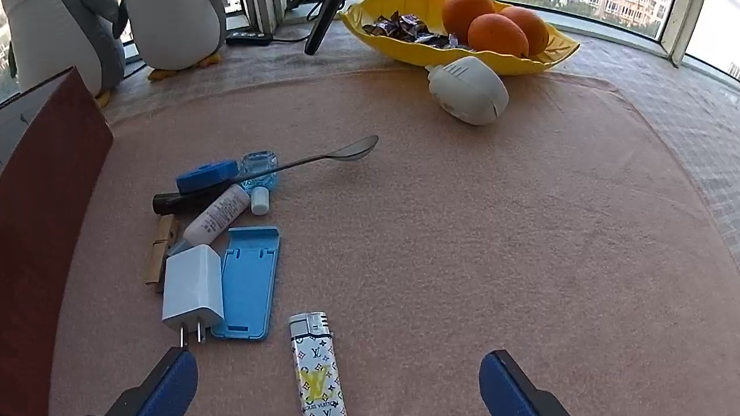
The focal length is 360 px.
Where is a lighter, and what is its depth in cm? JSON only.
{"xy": [320, 383], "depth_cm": 18.2}
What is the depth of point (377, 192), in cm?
26.4
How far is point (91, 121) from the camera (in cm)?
28.5
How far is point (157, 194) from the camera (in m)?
0.258
